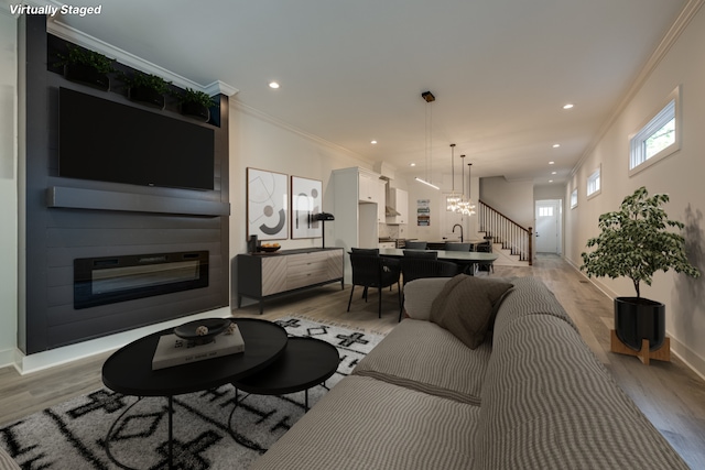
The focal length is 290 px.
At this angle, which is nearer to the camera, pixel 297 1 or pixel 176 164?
pixel 297 1

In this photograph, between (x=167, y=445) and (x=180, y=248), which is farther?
(x=180, y=248)

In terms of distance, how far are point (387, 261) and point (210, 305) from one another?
2309 mm

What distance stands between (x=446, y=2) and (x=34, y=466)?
3.76m

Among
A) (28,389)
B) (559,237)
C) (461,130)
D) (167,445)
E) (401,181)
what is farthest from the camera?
(559,237)

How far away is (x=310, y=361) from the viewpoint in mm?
1642

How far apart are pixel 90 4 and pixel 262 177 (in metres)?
2.42

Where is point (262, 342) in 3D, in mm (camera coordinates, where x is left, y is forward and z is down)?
(529, 1691, 636)

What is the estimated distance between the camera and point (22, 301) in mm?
2307

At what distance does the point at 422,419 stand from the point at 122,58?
4.01 meters

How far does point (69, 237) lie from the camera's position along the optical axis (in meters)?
2.48

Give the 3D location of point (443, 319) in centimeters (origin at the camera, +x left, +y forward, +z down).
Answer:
(-60, 190, 56)

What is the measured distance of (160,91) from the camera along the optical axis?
299 centimetres

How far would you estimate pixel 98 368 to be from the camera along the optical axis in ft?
7.68

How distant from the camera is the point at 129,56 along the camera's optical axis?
2906 mm

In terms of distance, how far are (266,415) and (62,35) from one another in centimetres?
360

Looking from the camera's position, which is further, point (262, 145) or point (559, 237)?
point (559, 237)

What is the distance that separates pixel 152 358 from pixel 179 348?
0.48ft

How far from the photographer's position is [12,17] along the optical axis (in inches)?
92.4

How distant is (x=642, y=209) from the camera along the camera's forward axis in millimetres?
2691

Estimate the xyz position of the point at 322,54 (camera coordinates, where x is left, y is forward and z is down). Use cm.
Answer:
(31, 290, -182)

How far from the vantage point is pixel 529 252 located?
820 centimetres

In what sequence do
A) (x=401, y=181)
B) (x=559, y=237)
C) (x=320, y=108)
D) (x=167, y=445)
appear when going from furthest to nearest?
(x=559, y=237) → (x=401, y=181) → (x=320, y=108) → (x=167, y=445)
